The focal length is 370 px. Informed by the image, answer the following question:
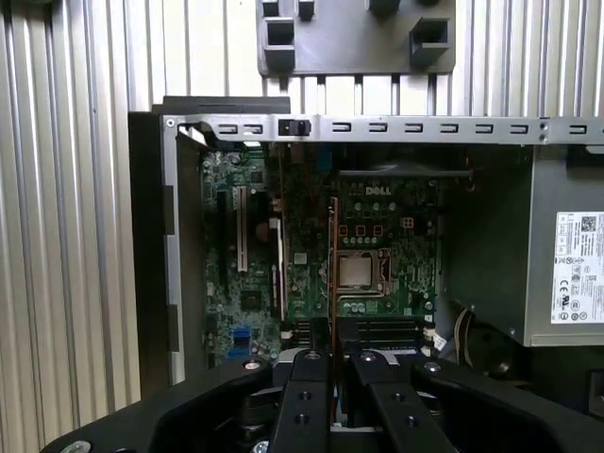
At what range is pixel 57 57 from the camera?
37.9 centimetres

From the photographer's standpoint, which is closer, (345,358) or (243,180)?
(345,358)

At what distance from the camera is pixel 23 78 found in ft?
1.25

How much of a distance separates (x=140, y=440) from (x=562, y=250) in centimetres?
27.8

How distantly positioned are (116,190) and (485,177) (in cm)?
36.0

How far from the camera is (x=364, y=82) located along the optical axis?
38.8 centimetres

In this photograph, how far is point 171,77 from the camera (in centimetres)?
38.3

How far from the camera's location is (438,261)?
40.2 centimetres

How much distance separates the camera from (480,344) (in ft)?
1.37

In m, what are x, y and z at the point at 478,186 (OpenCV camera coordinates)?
(0.153, -0.039, 0.324)

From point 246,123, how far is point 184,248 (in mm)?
106

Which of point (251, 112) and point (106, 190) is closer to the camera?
point (251, 112)

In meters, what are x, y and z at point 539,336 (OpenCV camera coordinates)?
(0.166, 0.074, 0.259)

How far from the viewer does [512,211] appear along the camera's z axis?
27.1 cm

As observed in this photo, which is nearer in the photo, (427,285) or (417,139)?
(417,139)

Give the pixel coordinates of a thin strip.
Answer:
[334, 276]

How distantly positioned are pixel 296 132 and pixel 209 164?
0.588ft

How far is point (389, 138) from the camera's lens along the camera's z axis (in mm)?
228
